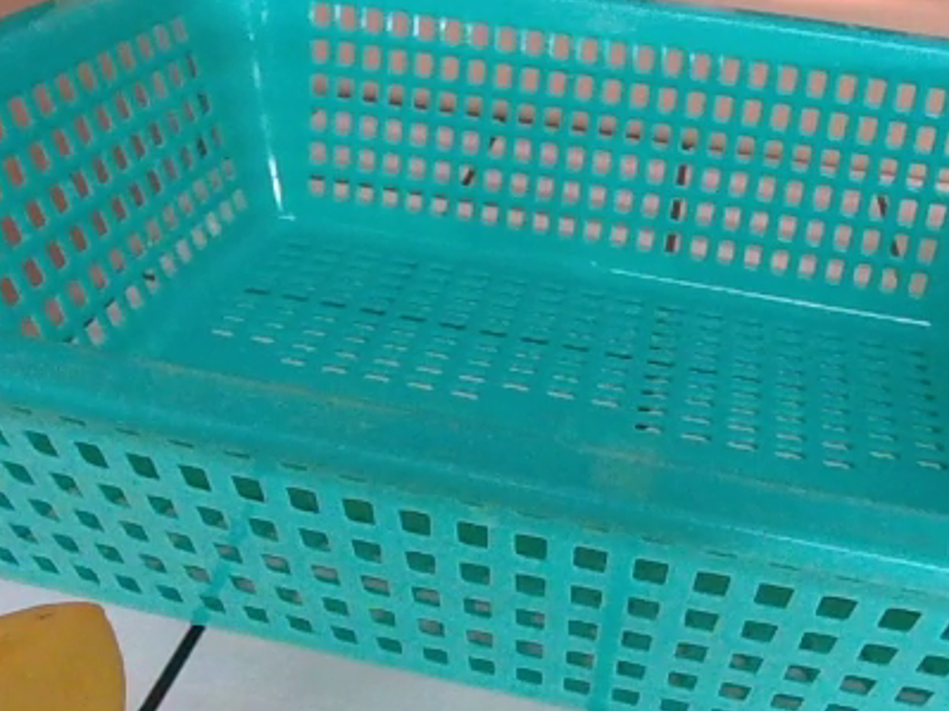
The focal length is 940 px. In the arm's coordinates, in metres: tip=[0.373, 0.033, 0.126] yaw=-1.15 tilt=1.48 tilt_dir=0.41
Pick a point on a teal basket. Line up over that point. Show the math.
Teal basket: pixel (524, 533)
Going straight down, the gripper lands: below the image
Offset right in the image: about -0.006 m
Offset up in the image: about 0.056 m
Image right, in the arm's axes = (cos(yaw), sin(yaw)) = (cos(-1.15), sin(-1.15)) = (0.408, -0.913)
Image up, in the arm's axes = (-sin(yaw), cos(yaw)) = (0.913, 0.408)
Move = offset right * image right + offset up * image up = -0.006 * (0.408, -0.913) + 0.056 * (0.913, 0.408) = (0.049, 0.028) m
Goal = tip + move = (0.373, 0.033) + (0.049, 0.028) = (0.422, 0.061) m
Distance to move = sqrt(0.049^2 + 0.028^2) = 0.056 m
Lined up before the move (within 0.02 m)? 0.056 >= 0.02, so no
